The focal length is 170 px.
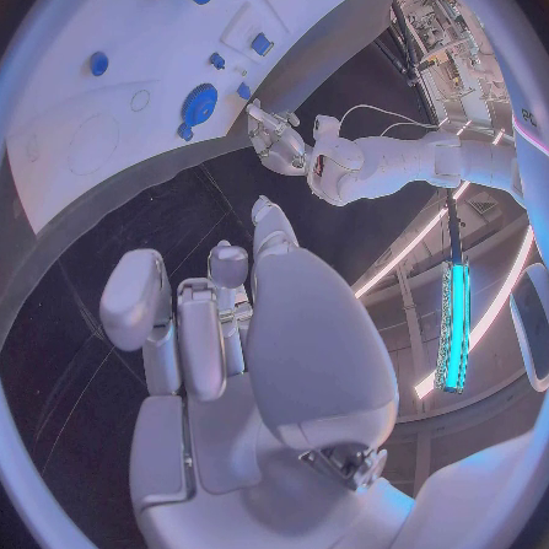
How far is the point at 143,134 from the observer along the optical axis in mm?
146

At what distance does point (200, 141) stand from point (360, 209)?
1156mm

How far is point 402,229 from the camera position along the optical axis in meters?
1.15

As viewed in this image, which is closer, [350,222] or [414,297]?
[350,222]

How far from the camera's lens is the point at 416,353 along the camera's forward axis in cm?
159.9

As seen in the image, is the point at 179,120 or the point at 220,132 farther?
the point at 220,132

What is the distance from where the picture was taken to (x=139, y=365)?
507mm

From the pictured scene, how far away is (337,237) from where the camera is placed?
1.19 m

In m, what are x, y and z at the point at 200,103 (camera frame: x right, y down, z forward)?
(-0.104, -0.193, 0.172)

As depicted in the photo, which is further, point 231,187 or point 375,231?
point 375,231

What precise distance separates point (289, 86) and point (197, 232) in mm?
630

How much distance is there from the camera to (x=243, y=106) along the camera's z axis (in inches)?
11.53

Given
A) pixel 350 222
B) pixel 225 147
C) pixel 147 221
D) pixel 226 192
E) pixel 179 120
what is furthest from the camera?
pixel 350 222

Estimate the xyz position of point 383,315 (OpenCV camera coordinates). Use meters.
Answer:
(1.891, 0.569, 2.478)

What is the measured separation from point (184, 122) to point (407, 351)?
3.27 m

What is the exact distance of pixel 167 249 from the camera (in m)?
0.68

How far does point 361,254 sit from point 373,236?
0.16 meters

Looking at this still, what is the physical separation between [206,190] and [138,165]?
0.59 m

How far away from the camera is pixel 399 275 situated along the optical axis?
7.572ft

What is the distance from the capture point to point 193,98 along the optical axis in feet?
0.53

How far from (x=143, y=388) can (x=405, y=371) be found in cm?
315.2

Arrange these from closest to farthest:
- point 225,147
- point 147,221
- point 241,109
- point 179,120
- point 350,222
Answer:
point 179,120
point 241,109
point 225,147
point 147,221
point 350,222

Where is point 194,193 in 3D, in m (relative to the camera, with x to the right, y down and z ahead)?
(-0.381, -0.309, 0.700)
